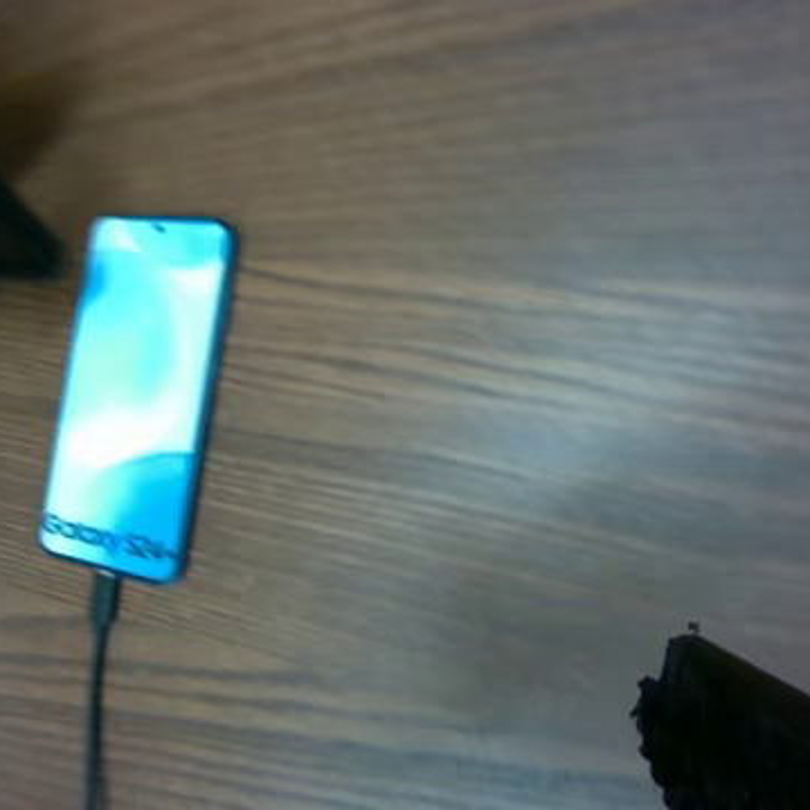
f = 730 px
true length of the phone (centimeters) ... 15.6
